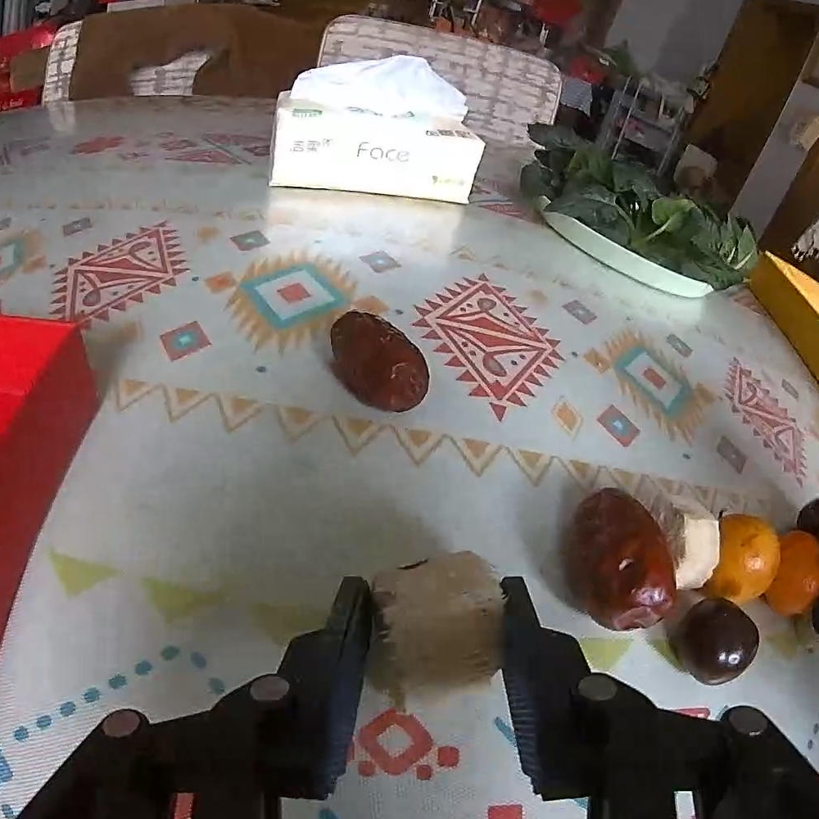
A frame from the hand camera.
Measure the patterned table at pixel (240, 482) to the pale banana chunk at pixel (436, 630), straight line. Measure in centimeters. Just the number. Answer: 7.6
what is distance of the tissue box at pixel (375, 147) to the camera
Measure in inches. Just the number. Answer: 10.6
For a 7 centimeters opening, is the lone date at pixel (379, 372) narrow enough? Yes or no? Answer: Yes
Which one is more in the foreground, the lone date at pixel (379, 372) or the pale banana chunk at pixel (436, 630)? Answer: pale banana chunk
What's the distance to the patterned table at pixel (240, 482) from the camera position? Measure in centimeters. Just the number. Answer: 14.4
